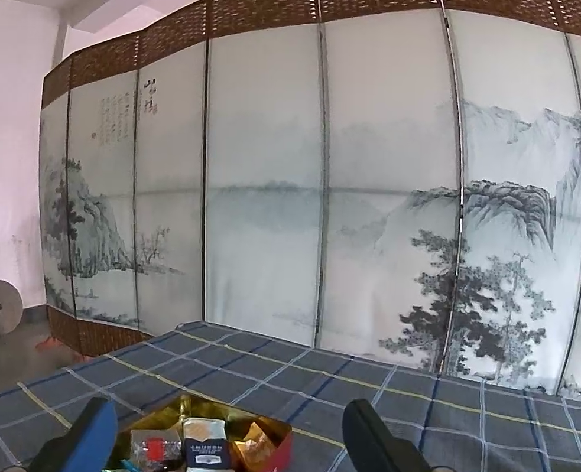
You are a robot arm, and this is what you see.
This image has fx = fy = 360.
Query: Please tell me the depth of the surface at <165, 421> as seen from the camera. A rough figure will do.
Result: Somewhere near 16 inches.
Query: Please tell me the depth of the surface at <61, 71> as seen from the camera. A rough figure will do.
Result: Somewhere near 71 inches.
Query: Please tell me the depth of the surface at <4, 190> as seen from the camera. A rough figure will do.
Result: Somewhere near 93 inches.
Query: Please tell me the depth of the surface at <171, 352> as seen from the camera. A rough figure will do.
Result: Somewhere near 29 inches.
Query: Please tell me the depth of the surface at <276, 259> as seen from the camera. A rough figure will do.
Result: Somewhere near 54 inches.
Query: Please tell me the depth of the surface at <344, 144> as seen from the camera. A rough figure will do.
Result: Somewhere near 50 inches.
